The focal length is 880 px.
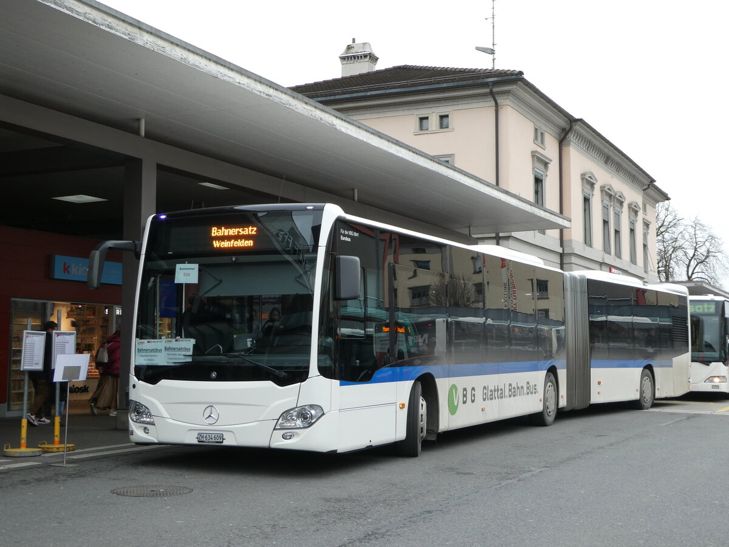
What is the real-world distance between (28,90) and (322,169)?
683cm

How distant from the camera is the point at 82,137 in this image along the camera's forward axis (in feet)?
44.0

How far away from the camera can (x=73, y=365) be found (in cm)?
1059

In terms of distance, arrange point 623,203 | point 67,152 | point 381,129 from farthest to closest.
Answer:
point 623,203 > point 381,129 > point 67,152

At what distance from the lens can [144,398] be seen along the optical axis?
9.94 meters

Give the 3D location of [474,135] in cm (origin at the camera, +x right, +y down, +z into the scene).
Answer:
(412, -514, 3294)

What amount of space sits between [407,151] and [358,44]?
27428 millimetres

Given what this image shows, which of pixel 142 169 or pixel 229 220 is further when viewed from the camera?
pixel 142 169

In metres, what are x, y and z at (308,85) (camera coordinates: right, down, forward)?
(-2.52, -8.43, 39.50)

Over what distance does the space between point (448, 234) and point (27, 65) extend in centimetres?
1664

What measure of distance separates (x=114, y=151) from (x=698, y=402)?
18.3 metres

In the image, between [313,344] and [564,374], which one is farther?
[564,374]

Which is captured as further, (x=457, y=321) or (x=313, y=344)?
(x=457, y=321)

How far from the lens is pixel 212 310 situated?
9672mm

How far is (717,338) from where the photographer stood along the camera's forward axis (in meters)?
25.3

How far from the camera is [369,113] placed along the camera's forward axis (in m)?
35.4

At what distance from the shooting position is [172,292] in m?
9.95

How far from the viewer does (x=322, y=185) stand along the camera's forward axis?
19.4 m

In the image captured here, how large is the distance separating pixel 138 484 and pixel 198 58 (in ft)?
17.8

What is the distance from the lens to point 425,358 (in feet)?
38.0

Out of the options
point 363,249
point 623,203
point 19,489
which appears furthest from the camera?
point 623,203

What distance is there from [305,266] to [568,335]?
9479mm

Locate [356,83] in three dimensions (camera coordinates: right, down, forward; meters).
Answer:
(-0.33, -8.19, 38.03)
